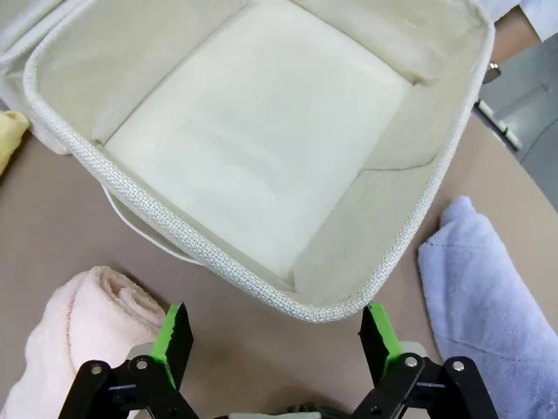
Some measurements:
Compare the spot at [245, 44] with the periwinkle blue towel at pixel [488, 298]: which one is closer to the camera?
Comparing the spot at [245, 44] and the periwinkle blue towel at pixel [488, 298], the smaller distance from the camera belongs to the periwinkle blue towel at pixel [488, 298].

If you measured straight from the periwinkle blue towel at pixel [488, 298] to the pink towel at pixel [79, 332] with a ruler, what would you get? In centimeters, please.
The straight-line distance between the periwinkle blue towel at pixel [488, 298] and the pink towel at pixel [79, 332] is 29.2 centimeters.

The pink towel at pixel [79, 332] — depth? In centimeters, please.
The pink towel at pixel [79, 332] is at a depth of 15.7 centimeters.

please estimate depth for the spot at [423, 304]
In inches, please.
The distance between the lens and the spot at [423, 304] is 10.6 inches.

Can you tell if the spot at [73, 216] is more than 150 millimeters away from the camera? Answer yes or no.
Yes.

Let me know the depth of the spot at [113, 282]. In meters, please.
Relative to the camera, the spot at [113, 282] sits at a depth of 0.216 meters.

